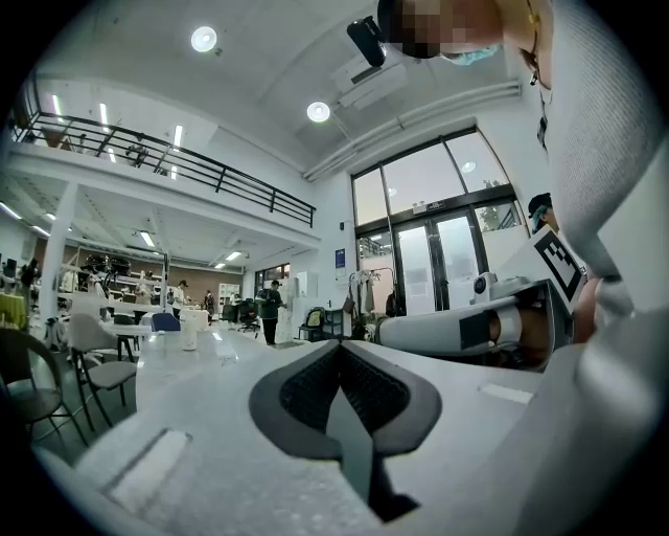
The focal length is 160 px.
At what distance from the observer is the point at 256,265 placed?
6639 mm

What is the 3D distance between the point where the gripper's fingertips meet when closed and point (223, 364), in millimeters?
651

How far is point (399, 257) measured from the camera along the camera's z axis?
3.213 m

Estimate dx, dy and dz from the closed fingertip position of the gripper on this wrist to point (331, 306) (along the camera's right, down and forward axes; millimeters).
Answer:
(-155, 1021, 3714)

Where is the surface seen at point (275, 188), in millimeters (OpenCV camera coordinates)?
(-1583, -1877, 3645)

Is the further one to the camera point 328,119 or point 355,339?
point 328,119

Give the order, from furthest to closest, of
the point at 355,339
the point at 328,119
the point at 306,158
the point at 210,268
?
1. the point at 210,268
2. the point at 306,158
3. the point at 328,119
4. the point at 355,339

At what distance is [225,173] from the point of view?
2.668m

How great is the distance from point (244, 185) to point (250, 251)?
104.03 inches

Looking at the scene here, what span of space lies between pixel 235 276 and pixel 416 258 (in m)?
7.315

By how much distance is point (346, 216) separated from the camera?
12.956 feet

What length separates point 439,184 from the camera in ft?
9.262

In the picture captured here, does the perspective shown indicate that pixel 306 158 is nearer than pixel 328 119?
No

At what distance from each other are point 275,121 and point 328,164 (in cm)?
197.3

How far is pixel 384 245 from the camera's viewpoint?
3.491 metres

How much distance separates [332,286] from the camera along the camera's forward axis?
153.44 inches

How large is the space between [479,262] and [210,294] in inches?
333.92

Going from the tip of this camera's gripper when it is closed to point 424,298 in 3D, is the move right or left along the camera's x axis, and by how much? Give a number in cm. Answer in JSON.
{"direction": "right", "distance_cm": 166.5}

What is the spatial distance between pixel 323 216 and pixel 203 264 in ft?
18.732

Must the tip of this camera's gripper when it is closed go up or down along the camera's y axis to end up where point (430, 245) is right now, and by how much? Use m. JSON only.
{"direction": "up", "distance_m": 0.396}

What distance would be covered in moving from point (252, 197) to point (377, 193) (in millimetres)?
3034

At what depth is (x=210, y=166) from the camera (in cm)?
243.6

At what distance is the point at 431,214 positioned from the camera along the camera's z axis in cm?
286.7

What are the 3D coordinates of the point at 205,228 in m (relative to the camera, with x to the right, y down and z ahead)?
(-3.198, -0.825, 3.118)

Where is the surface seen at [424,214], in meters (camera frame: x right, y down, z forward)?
(1.777, -0.997, 2.916)

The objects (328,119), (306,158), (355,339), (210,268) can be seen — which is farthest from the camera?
(210,268)
